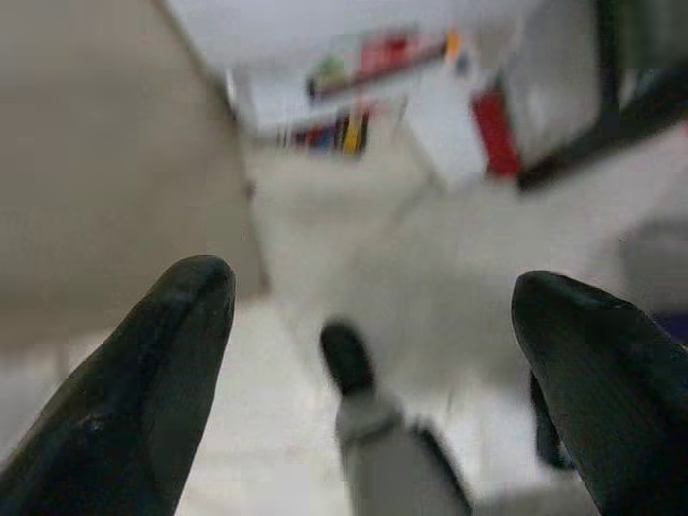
[request] Is the separation between point [277, 258] and the camera under 100 cm?
[reply] Yes
[request] Distance of point [516, 103] relative to point [277, 258]? A rough figure will do.
[reply] 42 cm
[request] Looking at this photo, what's the depth of point [269, 25]? A rough figure will do.
[reply] 44 cm
